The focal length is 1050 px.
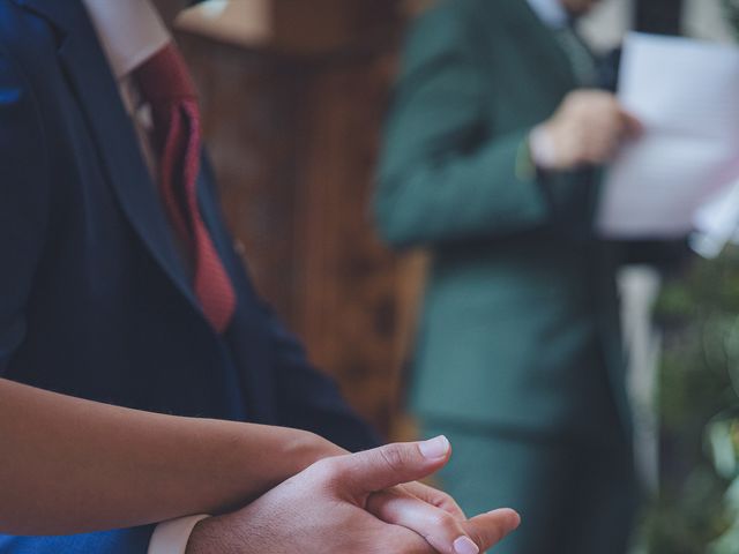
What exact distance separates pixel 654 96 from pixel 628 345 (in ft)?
2.50

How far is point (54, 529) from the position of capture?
58 cm

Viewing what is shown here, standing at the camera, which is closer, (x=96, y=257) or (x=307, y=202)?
(x=96, y=257)

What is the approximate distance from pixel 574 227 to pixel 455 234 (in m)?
0.17

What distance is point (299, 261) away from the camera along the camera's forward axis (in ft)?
12.0

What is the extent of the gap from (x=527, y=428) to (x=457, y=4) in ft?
2.10

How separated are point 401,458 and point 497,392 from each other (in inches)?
36.5

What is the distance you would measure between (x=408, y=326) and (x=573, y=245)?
77.3 inches

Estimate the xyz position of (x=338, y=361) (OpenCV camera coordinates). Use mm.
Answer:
(-107, 296, 3660)

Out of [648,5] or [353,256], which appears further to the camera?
[353,256]

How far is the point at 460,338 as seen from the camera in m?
1.55

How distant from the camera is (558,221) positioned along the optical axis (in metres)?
1.50

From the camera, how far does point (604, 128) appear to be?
1417 millimetres

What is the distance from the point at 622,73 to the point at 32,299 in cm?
100

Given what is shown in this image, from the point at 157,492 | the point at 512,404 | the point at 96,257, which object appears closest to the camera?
the point at 157,492

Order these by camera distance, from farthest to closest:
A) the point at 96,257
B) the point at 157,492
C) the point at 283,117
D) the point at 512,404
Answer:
1. the point at 283,117
2. the point at 512,404
3. the point at 96,257
4. the point at 157,492

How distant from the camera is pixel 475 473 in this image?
4.95ft

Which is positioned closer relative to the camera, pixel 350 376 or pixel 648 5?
pixel 648 5

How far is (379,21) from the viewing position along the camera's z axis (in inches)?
137

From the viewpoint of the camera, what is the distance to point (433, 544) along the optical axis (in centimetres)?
59

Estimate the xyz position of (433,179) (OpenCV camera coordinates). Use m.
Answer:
(0.09, -0.14, 1.51)

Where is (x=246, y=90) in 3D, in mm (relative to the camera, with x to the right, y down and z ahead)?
(-405, -614, 3459)

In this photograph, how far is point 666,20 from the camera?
1.74m
